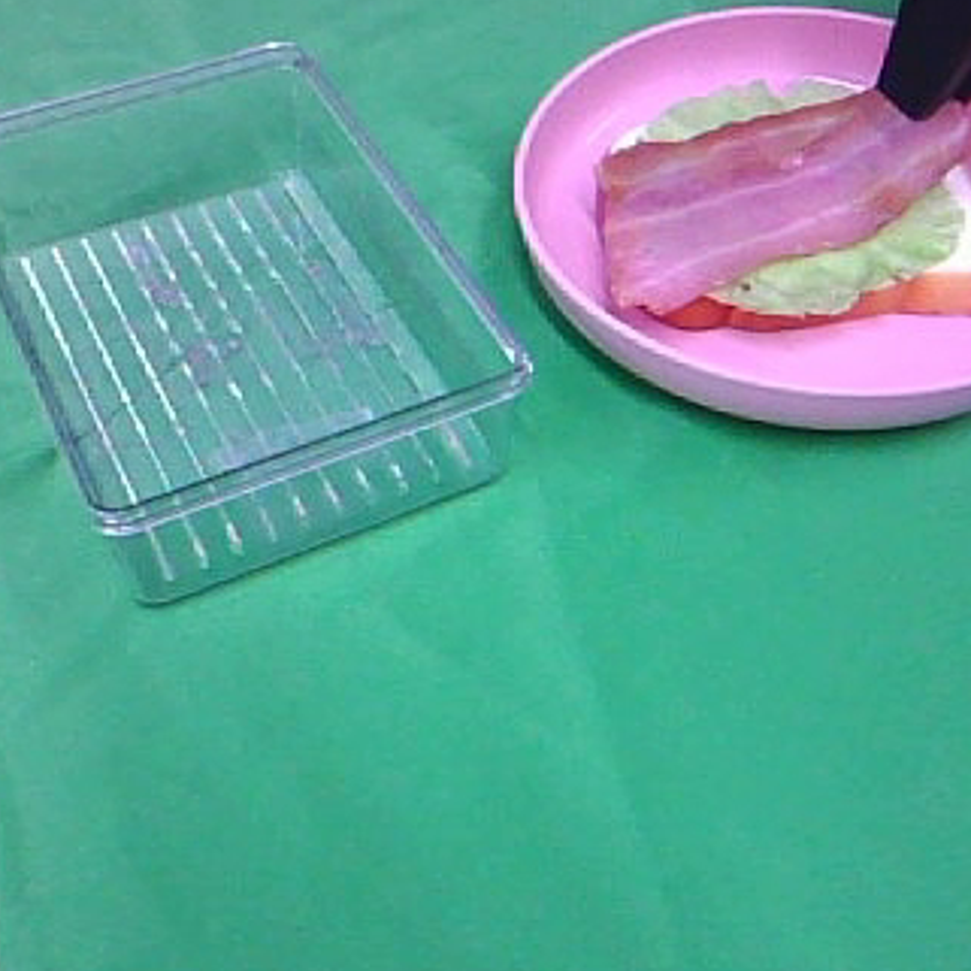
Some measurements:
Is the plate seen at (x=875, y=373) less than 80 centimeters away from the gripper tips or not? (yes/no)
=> yes
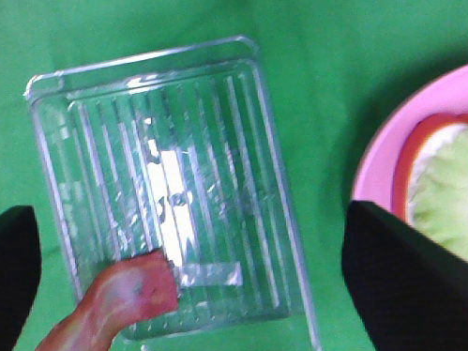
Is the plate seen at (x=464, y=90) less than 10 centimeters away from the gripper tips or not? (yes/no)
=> no
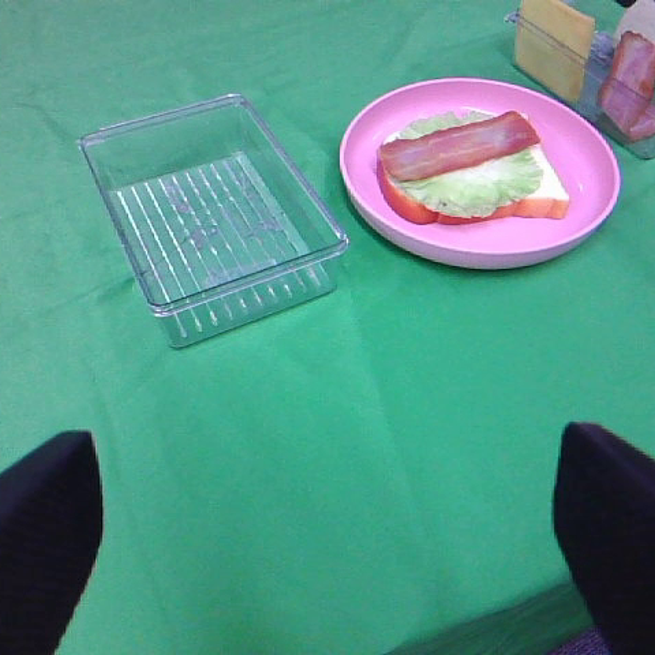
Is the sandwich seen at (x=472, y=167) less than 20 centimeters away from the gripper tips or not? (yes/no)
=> no
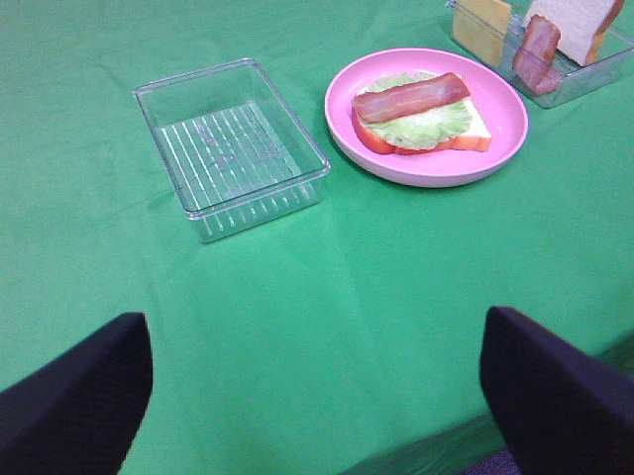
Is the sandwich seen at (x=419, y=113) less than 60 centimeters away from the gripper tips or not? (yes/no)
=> yes
